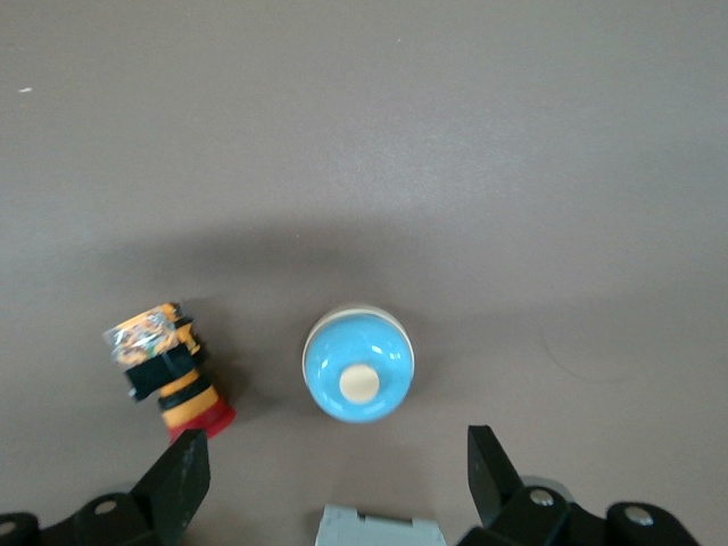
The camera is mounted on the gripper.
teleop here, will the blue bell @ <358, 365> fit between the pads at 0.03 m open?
no
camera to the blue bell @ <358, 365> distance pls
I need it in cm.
The blue bell @ <358, 365> sits about 21.9 cm away.
